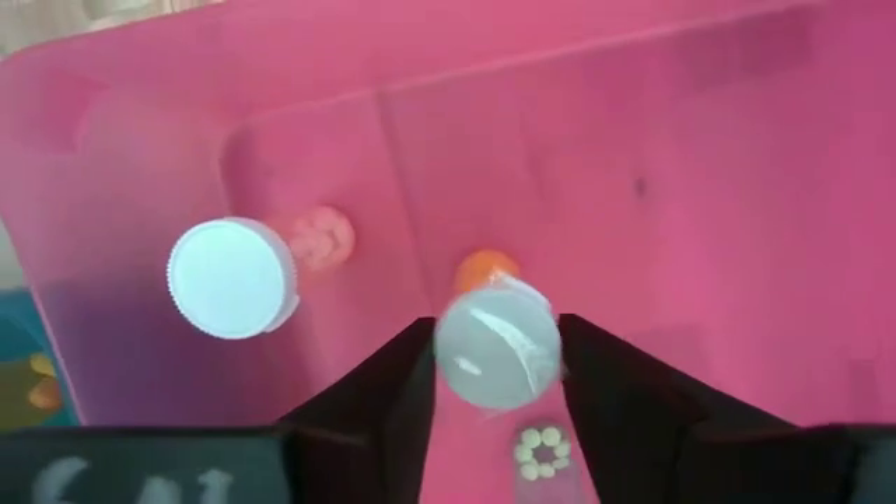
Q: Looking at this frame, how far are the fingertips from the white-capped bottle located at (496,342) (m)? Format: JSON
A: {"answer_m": 0.021}
